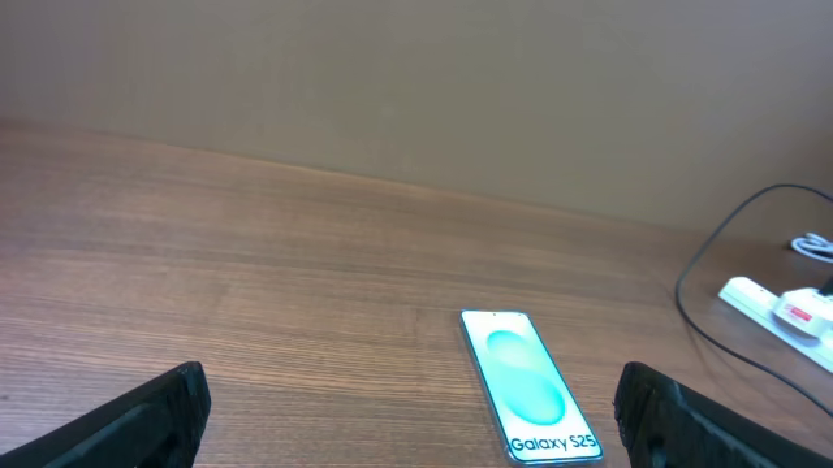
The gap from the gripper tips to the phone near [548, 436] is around 236 millimeters.
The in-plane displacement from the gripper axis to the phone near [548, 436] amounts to 90 millimeters to the right and 178 millimeters down.
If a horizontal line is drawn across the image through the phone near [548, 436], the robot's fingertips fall above it.
